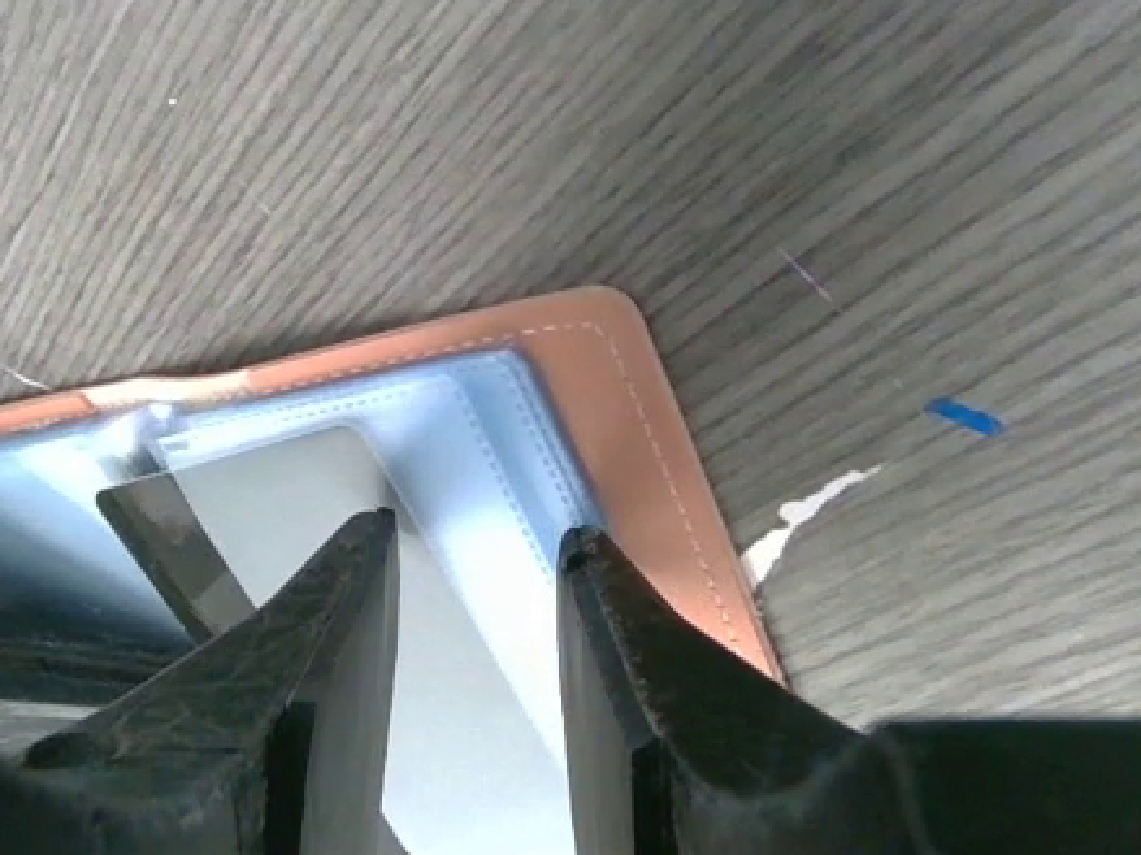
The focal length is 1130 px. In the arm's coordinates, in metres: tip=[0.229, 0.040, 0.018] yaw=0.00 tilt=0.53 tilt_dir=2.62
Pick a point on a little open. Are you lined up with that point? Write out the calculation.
Little open: at (479, 536)
Where the gripper would land: (503, 508)
Offset right in the picture ≈ -0.004 m
Offset up in the picture ≈ -0.007 m
Picture right, in the arm's axes = (cos(yaw), sin(yaw)) = (cos(0.00), sin(0.00)) = (1.000, 0.000)
Picture up, in the arm's axes = (-sin(yaw), cos(yaw)) = (0.000, 1.000)
Move = offset right × picture right + offset up × picture up = -0.004 × (1.000, 0.000) + (-0.007) × (0.000, 1.000) = (-0.004, -0.007) m
Goal = tip + move = (0.229, 0.040) + (-0.004, -0.007) = (0.225, 0.033) m
Length of the move = √((-0.004)² + (-0.007)²) = 0.008 m
Lined up (within 0.02 m)? 0.008 < 0.02, so yes
